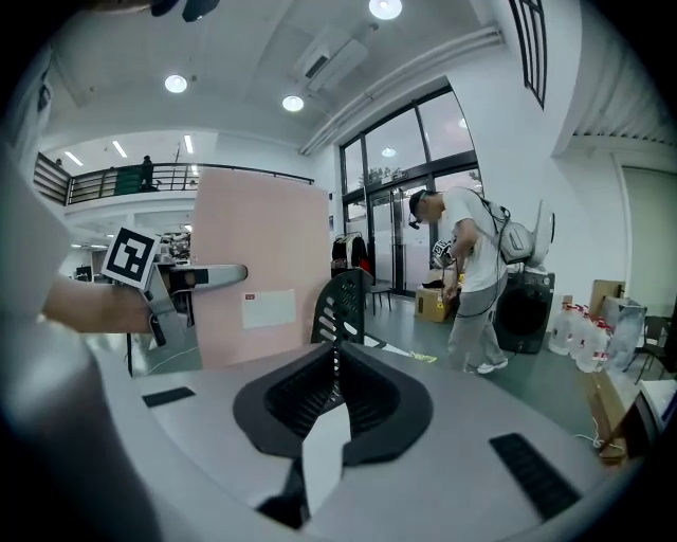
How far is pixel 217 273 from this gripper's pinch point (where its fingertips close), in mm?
183

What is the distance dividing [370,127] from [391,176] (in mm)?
1770

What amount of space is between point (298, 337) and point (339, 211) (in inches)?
179.45

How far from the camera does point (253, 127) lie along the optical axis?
3627 millimetres

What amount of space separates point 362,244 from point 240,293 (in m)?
3.697

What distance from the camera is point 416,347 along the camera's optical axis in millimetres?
1602

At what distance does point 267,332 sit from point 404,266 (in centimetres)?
342.9

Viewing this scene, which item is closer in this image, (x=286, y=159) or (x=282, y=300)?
(x=282, y=300)

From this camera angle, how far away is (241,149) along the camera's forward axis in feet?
12.160

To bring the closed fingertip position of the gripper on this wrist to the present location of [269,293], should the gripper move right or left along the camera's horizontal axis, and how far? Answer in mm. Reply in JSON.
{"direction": "left", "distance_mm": 107}

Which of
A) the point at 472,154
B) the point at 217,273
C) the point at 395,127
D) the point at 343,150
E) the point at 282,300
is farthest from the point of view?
the point at 343,150

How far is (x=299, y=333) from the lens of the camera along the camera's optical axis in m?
0.270

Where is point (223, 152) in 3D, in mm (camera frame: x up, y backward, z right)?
(3159, -3406, -3269)

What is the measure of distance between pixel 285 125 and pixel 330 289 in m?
6.284

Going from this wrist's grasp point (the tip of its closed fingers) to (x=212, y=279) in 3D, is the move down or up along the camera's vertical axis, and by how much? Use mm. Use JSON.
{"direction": "up", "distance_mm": 32}

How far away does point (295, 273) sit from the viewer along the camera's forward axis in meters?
0.273

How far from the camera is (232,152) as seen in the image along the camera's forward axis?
3552 millimetres

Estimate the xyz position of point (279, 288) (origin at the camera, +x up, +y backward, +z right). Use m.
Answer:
(-0.041, -0.258, -0.099)

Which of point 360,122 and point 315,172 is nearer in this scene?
point 360,122

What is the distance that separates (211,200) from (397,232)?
353.6cm

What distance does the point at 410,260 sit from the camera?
3179 mm

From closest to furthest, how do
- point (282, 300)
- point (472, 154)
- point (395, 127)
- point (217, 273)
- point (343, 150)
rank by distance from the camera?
point (217, 273) → point (282, 300) → point (472, 154) → point (395, 127) → point (343, 150)

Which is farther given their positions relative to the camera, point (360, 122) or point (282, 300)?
point (360, 122)

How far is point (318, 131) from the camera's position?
3.932 m

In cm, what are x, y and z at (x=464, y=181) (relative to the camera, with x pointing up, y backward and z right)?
(142.9, -216.1, 217.5)

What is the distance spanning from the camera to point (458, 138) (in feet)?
6.669

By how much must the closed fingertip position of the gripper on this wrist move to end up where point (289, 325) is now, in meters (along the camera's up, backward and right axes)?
(-0.054, -0.156, -0.080)
